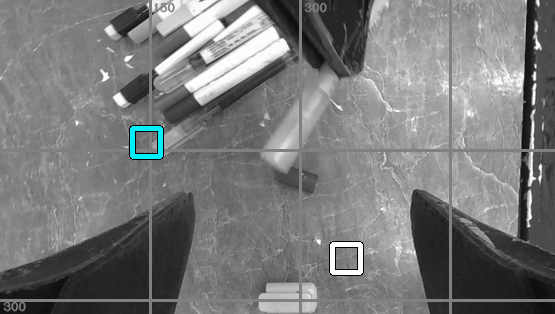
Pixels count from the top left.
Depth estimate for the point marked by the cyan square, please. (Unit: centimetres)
~32.7cm.
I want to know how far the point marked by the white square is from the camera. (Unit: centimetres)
~30.7cm.
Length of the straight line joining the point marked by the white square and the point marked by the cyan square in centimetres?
~19.1cm.
